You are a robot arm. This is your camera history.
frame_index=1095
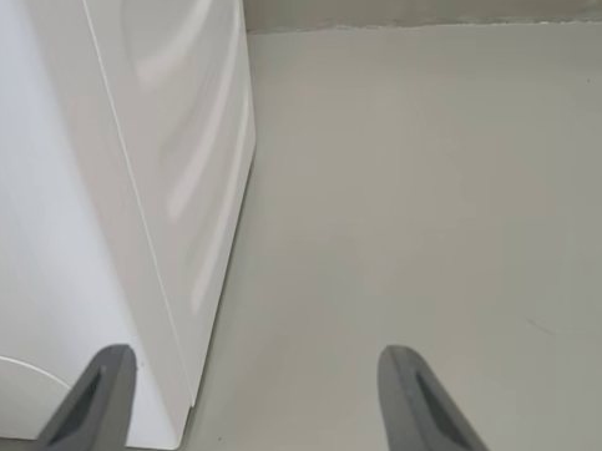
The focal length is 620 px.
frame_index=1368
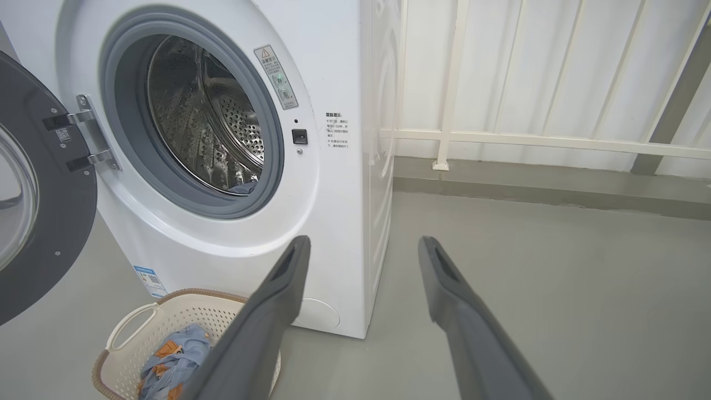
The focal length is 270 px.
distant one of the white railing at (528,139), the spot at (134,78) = the white railing at (528,139)
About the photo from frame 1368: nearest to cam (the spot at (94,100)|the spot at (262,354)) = the spot at (262,354)
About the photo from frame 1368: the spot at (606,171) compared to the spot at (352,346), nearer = the spot at (352,346)
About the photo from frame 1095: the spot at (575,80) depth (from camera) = 818 mm
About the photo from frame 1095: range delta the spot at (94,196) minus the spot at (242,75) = -347 mm
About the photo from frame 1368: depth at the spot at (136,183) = 511 mm
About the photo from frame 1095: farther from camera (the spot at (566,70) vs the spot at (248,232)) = the spot at (566,70)
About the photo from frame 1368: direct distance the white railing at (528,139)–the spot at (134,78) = 1206 mm
